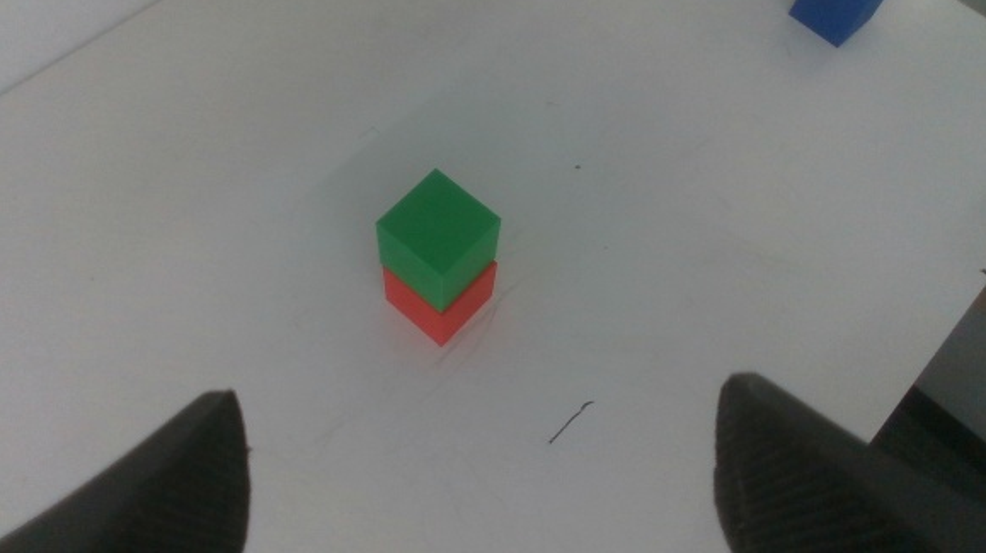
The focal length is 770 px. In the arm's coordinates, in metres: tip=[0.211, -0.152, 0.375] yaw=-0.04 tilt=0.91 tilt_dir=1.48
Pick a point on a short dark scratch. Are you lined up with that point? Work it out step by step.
Short dark scratch: at (569, 421)
Where the gripper would land if it went straight down: below the picture
Gap right in the picture ≈ 0.077 m
Gap up in the picture ≈ 0.117 m
Picture right, in the arm's axes = (cos(yaw), sin(yaw)) = (cos(-0.04), sin(-0.04)) = (0.999, -0.040)
Picture up, in the arm's axes = (-sin(yaw), cos(yaw)) = (0.040, 0.999)
Move = gap right × picture right + gap up × picture up = 0.077 × (0.999, -0.040) + 0.117 × (0.040, 0.999) = (0.082, 0.114) m
New position = tip + move = (0.211, -0.152) + (0.082, 0.114) = (0.293, -0.038) m
Distance to move = √(0.082² + 0.114²) = 0.140 m
Lined up (within 0.02 m)? 0.140 ≥ 0.02, so no
